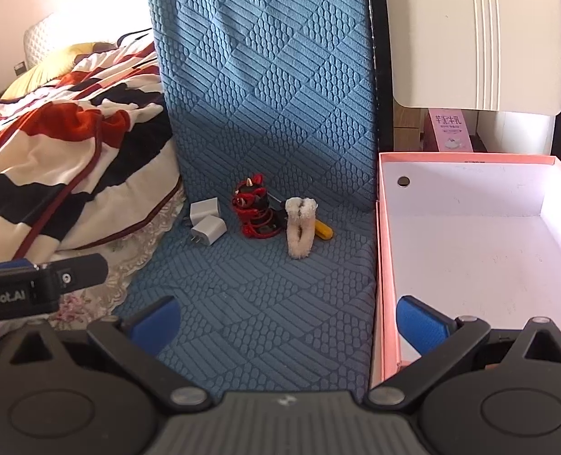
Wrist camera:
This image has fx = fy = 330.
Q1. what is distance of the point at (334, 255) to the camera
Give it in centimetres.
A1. ~48.6 centimetres

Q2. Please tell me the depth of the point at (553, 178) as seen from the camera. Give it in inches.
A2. ~15.9 inches

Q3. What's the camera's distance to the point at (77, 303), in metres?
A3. ~0.392 metres

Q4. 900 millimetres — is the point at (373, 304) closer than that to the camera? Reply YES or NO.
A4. YES

